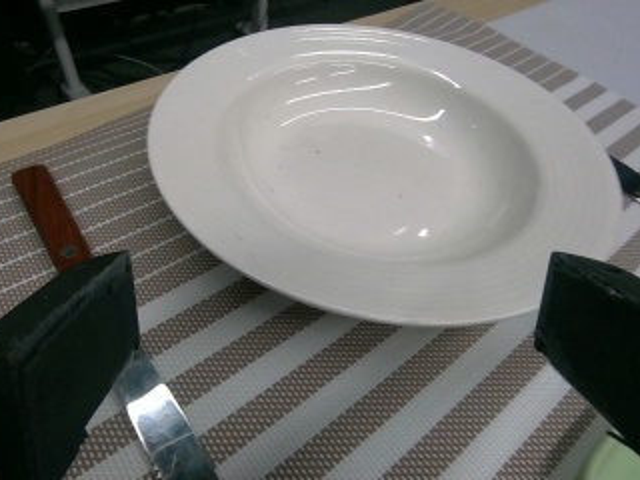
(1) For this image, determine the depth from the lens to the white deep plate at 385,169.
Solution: 22.7 cm
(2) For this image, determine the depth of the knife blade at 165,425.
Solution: 14.0 cm
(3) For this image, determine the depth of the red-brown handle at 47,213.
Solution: 18.2 cm
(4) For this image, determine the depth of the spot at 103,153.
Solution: 22.4 cm
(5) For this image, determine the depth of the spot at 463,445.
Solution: 14.9 cm
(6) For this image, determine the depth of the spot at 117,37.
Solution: 162.0 cm
